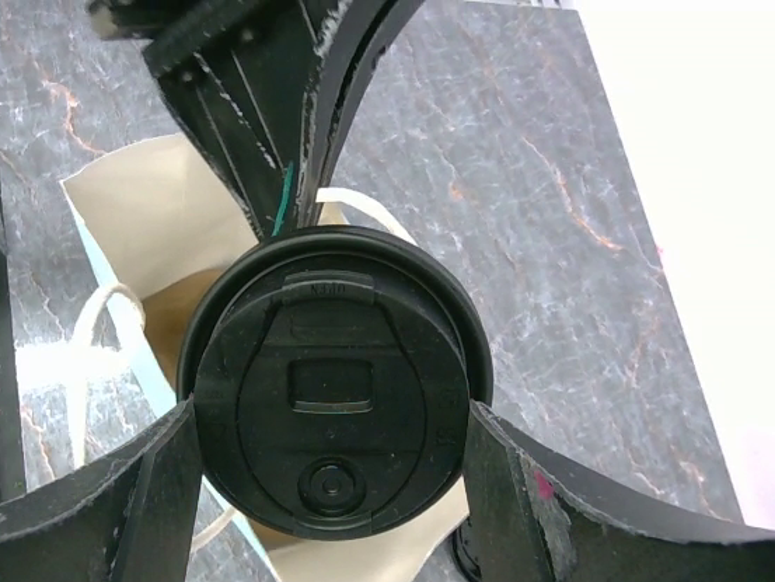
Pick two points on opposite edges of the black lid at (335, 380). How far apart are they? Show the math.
Physical size ≈ 8.3 cm
Endpoints: (291, 235), (382, 530)
Size in the image = √((382 - 291)² + (530 - 235)²) = 309 px
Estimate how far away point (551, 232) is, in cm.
62.6
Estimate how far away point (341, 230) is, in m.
0.136
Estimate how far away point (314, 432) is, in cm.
14.1
